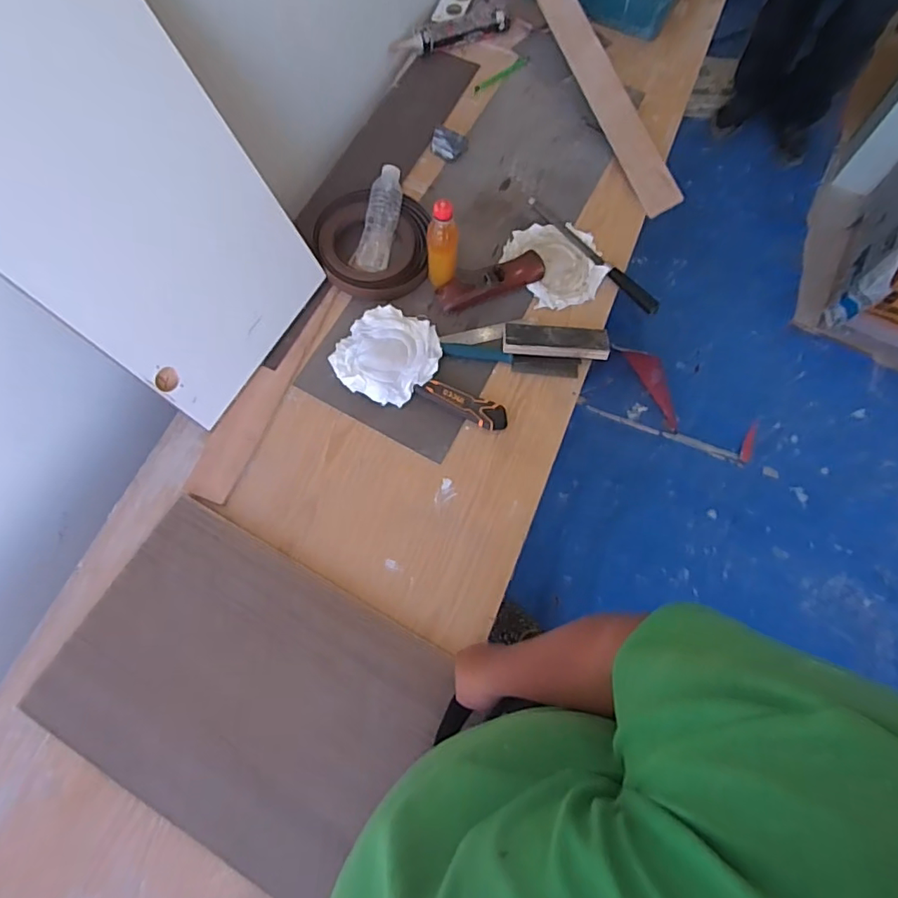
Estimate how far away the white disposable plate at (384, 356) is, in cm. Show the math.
Endpoints: (416, 317), (353, 393)
True size ≈ 16.6 cm
Apparent size = √((416 - 353)² + (393 - 317)²) = 99 px
Focal length ≈ 540 px
Distance from the camera = focal length × true size / apparent size = 540 × 16.6 / 99 = 90.5 cm
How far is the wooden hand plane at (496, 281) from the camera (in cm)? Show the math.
Endpoints: (436, 300), (543, 261)
True size ≈ 20.4 cm
Apparent size = √((543 - 436)² + (300 - 261)²) = 114 px
Distance from the camera = focal length × true size / apparent size = 540 × 20.4 / 114 = 96.6 cm
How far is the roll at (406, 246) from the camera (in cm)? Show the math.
Endpoints: (312, 246), (426, 246)
True size ≈ 20.8 cm
Apparent size = 426 - 312 = 114 px
Distance from the camera = focal length × true size / apparent size = 540 × 20.8 / 114 = 98.5 cm
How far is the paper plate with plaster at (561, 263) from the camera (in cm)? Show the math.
Endpoints: (510, 237), (593, 299)
True size ≈ 19.3 cm
Apparent size = √((593 - 510)² + (299 - 237)²) = 104 px
Distance from the camera = focal length × true size / apparent size = 540 × 19.3 / 104 = 100.2 cm
